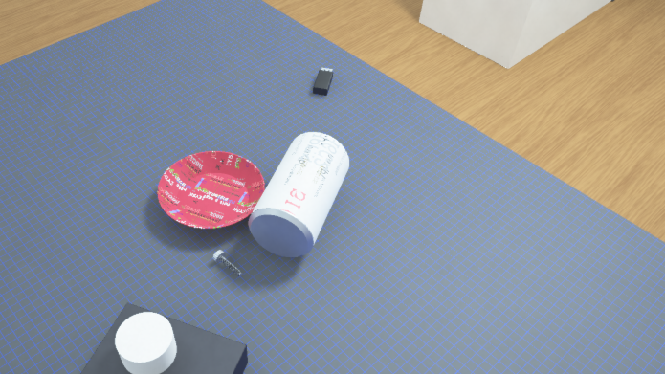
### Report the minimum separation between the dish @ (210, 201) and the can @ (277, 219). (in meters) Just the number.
0.006

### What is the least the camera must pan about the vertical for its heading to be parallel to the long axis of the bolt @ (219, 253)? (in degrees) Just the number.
53

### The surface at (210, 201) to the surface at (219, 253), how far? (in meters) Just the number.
0.077

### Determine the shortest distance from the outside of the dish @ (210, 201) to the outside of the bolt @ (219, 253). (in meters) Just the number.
0.022

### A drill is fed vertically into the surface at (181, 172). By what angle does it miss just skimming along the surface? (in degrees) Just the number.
44

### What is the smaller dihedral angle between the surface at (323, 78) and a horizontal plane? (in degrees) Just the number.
1

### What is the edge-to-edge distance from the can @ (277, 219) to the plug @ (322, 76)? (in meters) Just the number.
0.141

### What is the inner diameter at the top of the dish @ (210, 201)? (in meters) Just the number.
0.108

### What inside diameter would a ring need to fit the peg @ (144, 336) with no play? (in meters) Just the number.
0.044

